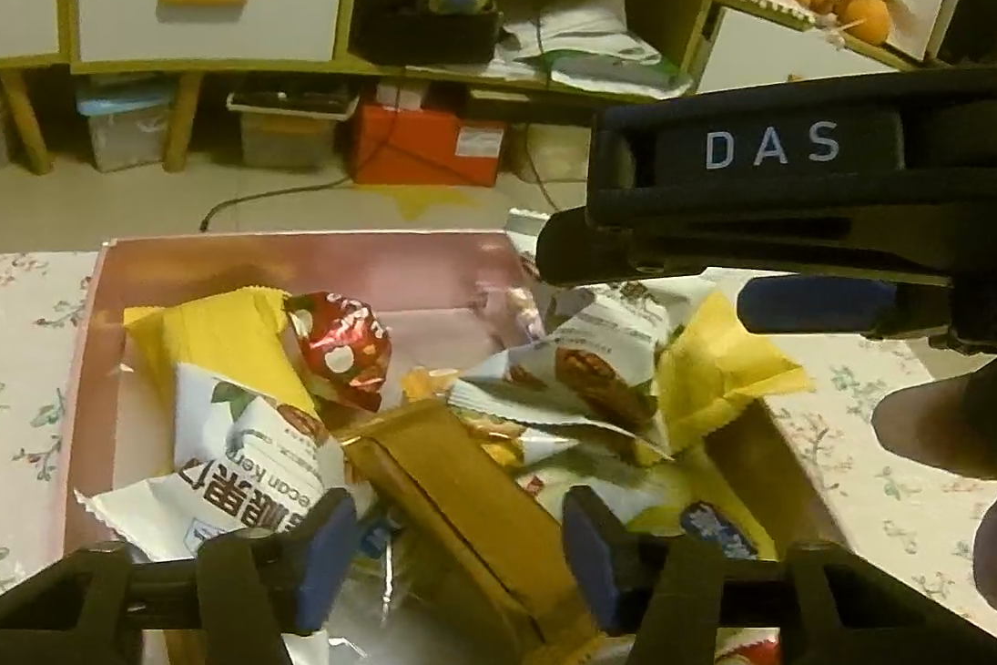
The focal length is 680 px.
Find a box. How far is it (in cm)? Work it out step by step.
Location: (396, 144)
Endpoints: (353, 142), (499, 156)
Size in pixels = √((499 - 353)² + (156 - 142)²) = 147 px
Actual size ≈ 22.8 cm
Distance = focal length × actual size / size in pixels = 680 × 22.8 / 147 = 105.5 cm
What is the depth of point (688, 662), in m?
0.07
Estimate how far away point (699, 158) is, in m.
0.09
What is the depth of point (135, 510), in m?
0.15
